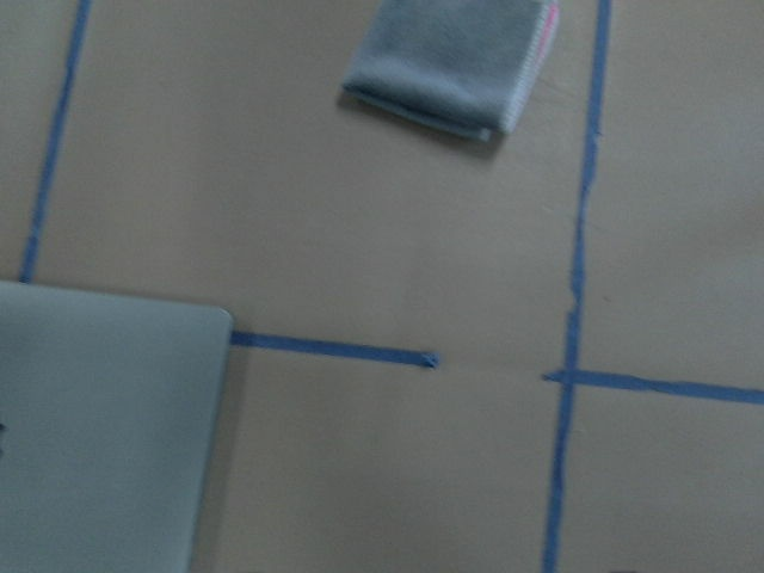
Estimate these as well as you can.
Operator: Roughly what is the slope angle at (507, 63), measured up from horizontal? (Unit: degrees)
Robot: 6°.
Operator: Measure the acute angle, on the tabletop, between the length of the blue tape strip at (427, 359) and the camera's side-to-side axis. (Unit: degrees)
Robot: 7°.
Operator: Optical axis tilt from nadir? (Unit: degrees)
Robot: 8°.
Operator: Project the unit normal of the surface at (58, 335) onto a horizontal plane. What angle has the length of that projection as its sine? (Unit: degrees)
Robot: 1°.
